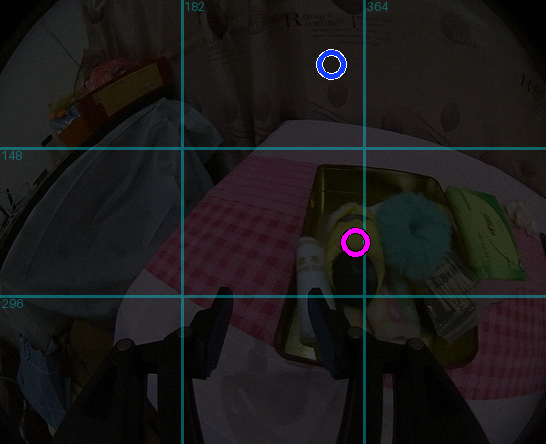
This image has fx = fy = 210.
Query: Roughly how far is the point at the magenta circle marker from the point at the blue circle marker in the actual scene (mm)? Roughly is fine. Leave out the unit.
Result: 454
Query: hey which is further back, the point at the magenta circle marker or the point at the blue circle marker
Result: point at the blue circle marker
